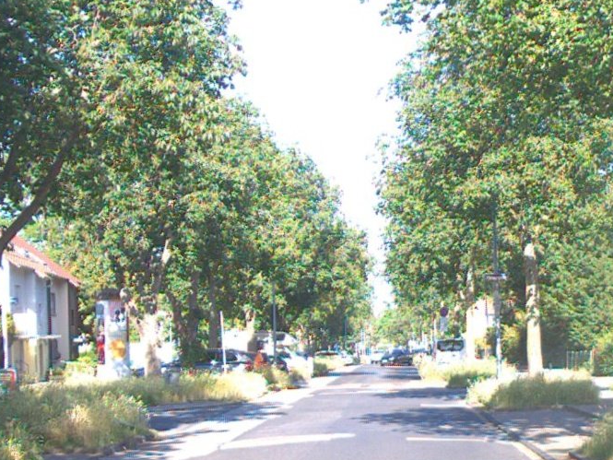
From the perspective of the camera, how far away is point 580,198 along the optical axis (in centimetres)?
3682

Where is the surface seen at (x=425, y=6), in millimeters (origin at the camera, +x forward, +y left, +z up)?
(17927, -1421, 2533)

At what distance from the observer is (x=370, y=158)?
3879 centimetres

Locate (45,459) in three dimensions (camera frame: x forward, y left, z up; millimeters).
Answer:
(20777, 3609, -3036)

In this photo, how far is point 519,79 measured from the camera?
2114 cm

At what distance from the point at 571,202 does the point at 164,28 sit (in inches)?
522

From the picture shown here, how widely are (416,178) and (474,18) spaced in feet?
68.1

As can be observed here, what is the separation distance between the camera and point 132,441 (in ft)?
90.2

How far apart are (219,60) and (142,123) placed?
2.00 metres

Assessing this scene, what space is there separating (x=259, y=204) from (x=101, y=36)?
30.7 metres

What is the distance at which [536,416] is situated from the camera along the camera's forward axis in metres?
32.2

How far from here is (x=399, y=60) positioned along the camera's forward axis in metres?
37.5

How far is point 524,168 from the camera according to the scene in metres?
35.7

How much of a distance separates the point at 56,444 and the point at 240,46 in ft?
23.8

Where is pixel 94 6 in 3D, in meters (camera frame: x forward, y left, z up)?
(26.57, 3.67, 3.67)

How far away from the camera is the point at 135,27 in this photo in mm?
25581

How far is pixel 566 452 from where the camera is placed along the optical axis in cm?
2132
